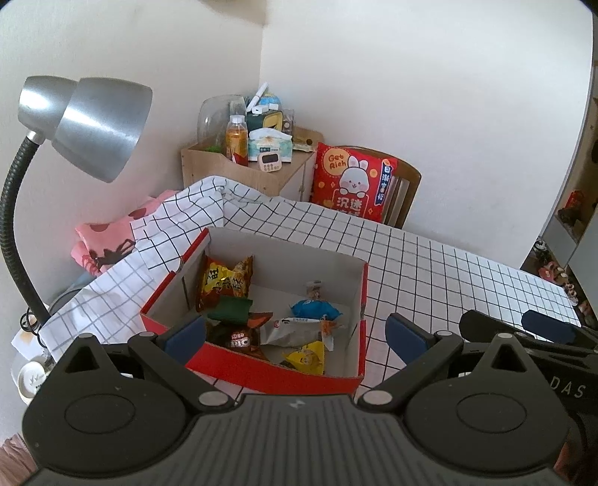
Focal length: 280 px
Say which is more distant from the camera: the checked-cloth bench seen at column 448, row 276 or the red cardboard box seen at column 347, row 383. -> The checked-cloth bench.
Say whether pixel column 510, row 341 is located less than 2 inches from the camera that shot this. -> No.
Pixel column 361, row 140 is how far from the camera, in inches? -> 46.3 inches.
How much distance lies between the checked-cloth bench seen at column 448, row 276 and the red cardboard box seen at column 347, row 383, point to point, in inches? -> 17.1 inches.
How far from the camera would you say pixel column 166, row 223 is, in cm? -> 59.7 centimeters.
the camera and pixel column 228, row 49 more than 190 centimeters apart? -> No.
